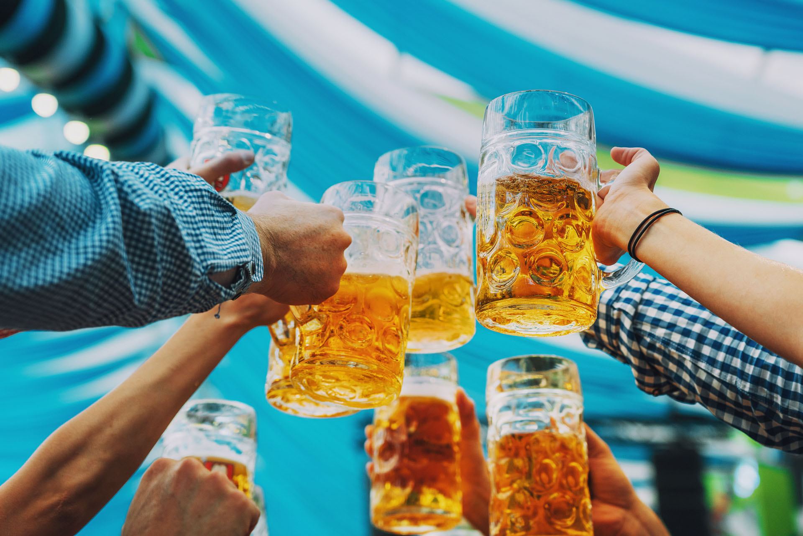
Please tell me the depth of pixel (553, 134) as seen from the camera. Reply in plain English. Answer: Relative to the camera, pixel (553, 134) sits at a depth of 79.0 cm.
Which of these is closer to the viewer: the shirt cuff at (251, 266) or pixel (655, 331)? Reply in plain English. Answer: For the shirt cuff at (251, 266) versus pixel (655, 331), closer to the camera is the shirt cuff at (251, 266).
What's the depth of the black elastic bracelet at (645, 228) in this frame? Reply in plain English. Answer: The distance between the lens and the black elastic bracelet at (645, 228) is 77.8 cm.
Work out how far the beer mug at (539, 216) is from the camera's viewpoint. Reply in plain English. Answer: The beer mug at (539, 216) appears at a camera distance of 76.4 cm.
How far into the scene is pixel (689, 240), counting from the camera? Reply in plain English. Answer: Pixel (689, 240) is at a depth of 76.3 cm.
